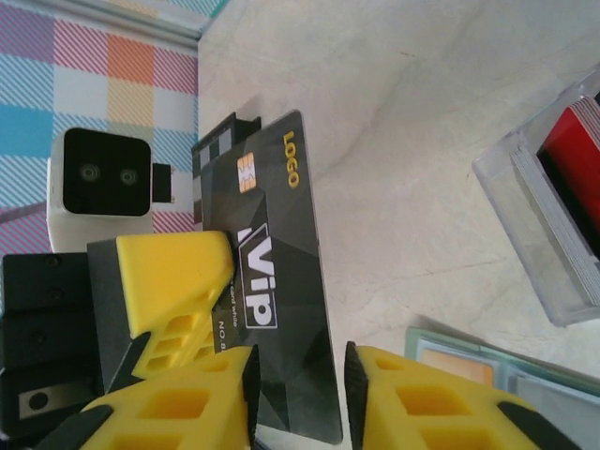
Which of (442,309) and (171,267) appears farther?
(442,309)

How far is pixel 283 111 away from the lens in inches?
19.16

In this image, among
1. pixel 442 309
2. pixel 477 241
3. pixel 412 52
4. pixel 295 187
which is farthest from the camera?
pixel 412 52

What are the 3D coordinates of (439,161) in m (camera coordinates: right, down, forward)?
(0.116, -0.052, 0.296)

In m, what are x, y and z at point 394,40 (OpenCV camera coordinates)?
(0.090, -0.170, 0.335)

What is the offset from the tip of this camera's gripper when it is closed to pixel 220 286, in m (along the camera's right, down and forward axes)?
(-0.026, -0.016, 0.026)

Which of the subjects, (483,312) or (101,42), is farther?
(101,42)

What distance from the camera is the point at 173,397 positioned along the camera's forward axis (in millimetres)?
71

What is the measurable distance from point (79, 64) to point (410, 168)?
68.0 cm

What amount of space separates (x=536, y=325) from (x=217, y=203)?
22.5 cm

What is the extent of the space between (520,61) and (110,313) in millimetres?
284

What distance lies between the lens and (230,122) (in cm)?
52.5

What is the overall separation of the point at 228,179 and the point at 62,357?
9.8 centimetres

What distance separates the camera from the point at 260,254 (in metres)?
0.11

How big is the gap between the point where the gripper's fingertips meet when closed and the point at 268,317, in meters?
0.02

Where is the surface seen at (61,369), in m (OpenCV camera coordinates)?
(-0.093, 0.057, 0.145)

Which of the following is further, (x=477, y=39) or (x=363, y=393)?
(x=477, y=39)

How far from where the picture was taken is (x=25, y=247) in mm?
625

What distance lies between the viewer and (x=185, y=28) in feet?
2.54

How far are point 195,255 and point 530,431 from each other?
95mm

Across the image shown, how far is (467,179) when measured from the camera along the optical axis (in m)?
0.28

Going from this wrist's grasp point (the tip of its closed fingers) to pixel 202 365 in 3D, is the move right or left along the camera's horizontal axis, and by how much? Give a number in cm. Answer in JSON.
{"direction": "left", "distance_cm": 2.1}

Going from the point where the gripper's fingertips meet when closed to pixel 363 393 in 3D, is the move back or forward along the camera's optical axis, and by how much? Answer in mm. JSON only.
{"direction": "back", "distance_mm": 22}

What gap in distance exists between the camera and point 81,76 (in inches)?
27.20

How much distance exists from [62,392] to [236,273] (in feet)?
0.30

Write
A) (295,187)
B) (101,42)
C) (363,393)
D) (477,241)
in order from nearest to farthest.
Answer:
(363,393), (295,187), (477,241), (101,42)

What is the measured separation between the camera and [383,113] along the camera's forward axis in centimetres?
34.5
